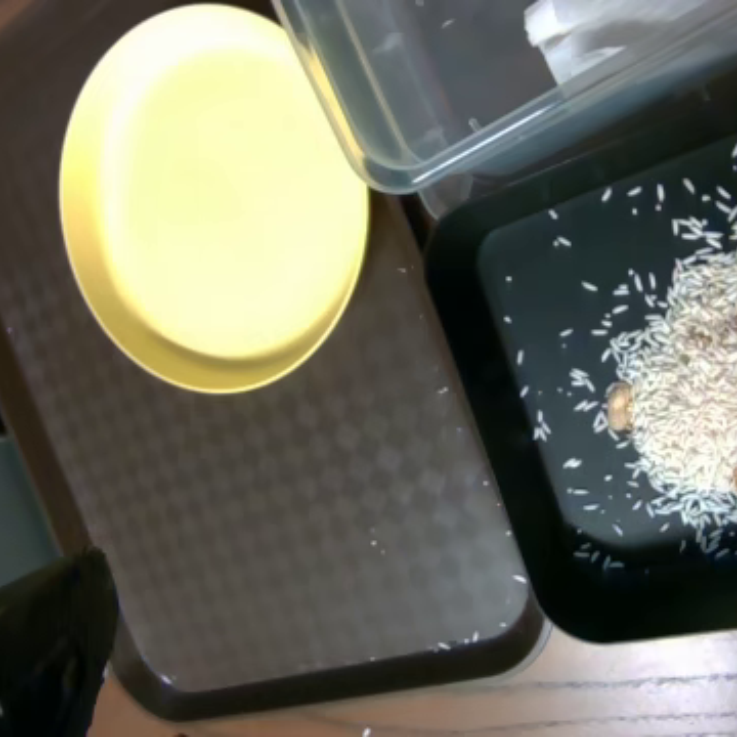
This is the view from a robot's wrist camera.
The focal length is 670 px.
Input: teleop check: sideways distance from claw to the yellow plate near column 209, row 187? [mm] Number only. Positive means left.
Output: +117
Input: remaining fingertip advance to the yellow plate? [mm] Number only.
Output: 275
